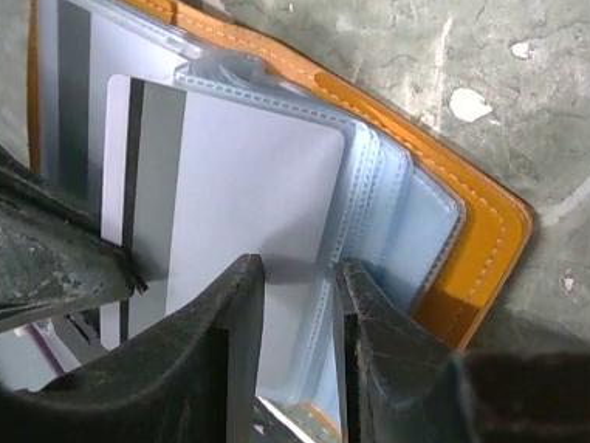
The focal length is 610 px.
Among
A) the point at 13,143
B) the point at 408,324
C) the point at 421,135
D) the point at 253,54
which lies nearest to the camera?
the point at 408,324

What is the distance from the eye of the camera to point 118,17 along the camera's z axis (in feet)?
0.51

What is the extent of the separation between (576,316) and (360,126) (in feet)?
0.19

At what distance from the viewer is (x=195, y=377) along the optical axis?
78 mm

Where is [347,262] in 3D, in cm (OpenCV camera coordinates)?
(1.2, 0.9, 13.7)

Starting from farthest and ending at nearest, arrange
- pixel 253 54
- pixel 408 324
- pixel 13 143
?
pixel 13 143
pixel 253 54
pixel 408 324

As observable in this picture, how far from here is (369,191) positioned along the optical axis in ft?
0.43

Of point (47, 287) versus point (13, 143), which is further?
point (13, 143)

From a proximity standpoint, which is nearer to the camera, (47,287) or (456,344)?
(456,344)

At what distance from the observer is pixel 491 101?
0.11m

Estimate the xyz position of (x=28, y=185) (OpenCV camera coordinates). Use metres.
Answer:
(-0.068, -0.009, 0.159)

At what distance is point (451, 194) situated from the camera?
11.8cm

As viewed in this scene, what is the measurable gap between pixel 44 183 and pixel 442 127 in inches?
4.14

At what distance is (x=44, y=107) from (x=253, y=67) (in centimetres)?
8.4

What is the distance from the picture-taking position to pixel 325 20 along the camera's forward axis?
0.433 ft

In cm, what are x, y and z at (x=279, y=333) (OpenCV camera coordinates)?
(-0.4, 3.0, 16.7)

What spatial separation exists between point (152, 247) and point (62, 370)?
1.080 feet

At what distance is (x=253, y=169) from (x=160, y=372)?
6.8cm

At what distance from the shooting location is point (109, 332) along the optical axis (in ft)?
0.57

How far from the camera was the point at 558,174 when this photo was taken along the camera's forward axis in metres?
0.10

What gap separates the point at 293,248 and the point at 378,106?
0.04 metres

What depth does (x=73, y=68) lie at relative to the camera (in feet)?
0.57

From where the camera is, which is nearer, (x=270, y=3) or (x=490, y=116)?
(x=490, y=116)
